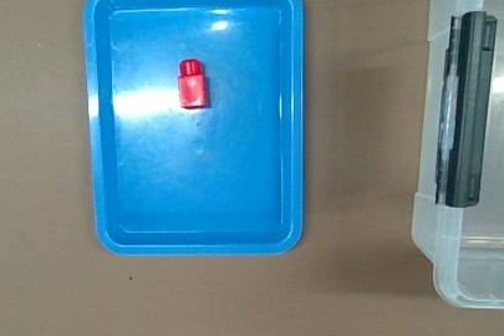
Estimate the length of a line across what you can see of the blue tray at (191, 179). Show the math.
Physical size ≈ 26.3 cm
Edges: (89, 118), (301, 116)
Size in the image = √((301 - 89)² + (118 - 116)²) = 212 px
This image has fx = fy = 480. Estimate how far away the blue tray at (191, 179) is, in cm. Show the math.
Depth = focal length · physical size / size in the image = 480 · 26.3 / 212 = 59.5 cm
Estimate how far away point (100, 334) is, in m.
0.672
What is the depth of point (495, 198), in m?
0.627
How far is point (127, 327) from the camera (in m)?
0.669
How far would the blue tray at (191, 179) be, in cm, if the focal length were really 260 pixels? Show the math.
Depth = focal length · physical size / size in the image = 260 · 26.3 / 212 = 32.3 cm
